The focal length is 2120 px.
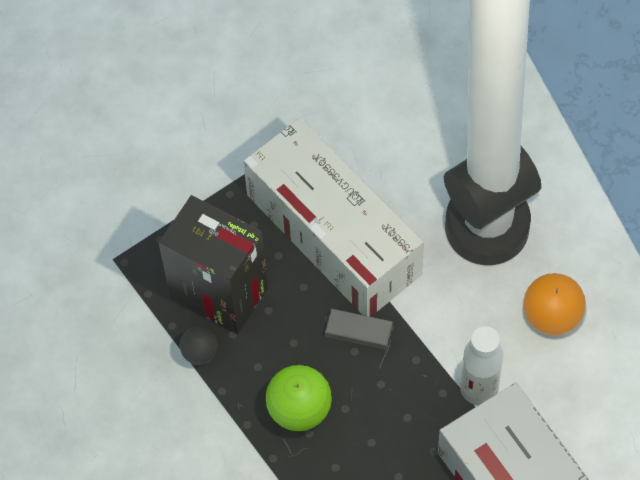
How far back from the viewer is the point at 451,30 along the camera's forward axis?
8.474 feet

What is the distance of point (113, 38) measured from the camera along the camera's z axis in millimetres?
2588

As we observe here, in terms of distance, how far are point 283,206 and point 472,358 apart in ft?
0.952

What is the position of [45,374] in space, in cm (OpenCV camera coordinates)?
(-31.0, 15.2, 239.8)

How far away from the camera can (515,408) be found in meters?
2.288

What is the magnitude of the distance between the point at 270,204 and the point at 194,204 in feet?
0.469

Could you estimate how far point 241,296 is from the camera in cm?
235.0

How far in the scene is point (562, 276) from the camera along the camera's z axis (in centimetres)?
237.6

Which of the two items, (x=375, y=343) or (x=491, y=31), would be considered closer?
(x=491, y=31)

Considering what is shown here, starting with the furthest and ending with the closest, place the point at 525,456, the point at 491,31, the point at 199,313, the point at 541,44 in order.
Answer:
the point at 541,44
the point at 199,313
the point at 525,456
the point at 491,31

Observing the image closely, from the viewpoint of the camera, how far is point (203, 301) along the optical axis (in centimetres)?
237.9

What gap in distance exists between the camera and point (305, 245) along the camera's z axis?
7.959 feet

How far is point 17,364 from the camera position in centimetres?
240.4

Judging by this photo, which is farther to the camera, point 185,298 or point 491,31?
point 185,298

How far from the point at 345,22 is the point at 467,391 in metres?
0.514

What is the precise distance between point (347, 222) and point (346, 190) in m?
0.040

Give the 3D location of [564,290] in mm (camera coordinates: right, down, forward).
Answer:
(272, 56, 2360)
